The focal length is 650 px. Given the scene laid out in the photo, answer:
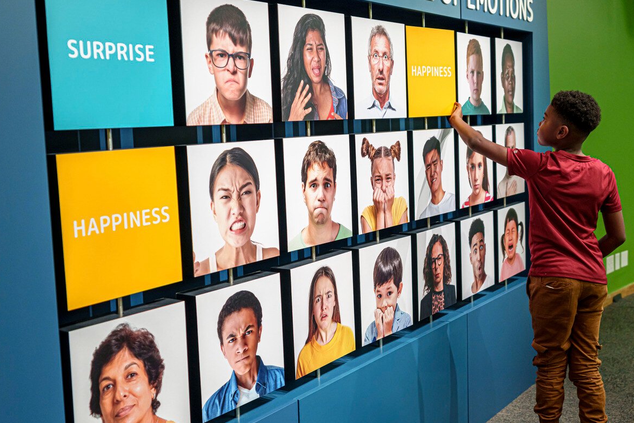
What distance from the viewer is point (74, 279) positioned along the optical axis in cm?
178

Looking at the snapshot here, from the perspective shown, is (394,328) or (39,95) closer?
(39,95)

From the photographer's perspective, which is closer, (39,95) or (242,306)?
(39,95)

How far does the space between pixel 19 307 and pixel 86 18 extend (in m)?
0.78

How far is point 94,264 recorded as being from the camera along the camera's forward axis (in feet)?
5.98

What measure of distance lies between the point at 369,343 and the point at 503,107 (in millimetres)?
1680

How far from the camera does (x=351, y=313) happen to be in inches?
109

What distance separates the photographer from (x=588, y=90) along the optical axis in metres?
5.41

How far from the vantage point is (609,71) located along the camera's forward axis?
5.75 meters

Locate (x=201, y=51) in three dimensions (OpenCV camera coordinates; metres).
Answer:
(-0.37, -0.51, 2.07)

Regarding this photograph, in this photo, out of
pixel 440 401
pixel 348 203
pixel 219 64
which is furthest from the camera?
pixel 440 401

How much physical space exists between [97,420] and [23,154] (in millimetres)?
763

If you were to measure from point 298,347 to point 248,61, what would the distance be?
1.08m

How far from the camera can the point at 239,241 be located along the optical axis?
226cm

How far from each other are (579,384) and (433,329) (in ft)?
2.28

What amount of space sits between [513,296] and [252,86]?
2318 mm

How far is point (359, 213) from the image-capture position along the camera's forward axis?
2.79 meters

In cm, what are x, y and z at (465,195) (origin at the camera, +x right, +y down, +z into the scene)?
(79, -9, 349)

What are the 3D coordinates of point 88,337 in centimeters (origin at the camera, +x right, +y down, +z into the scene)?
(-63, 34, 181)

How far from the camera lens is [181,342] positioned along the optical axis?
207 cm

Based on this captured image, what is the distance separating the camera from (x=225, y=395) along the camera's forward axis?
7.27 ft

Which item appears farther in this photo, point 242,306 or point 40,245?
point 242,306

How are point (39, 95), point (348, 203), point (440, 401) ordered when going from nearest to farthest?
1. point (39, 95)
2. point (348, 203)
3. point (440, 401)
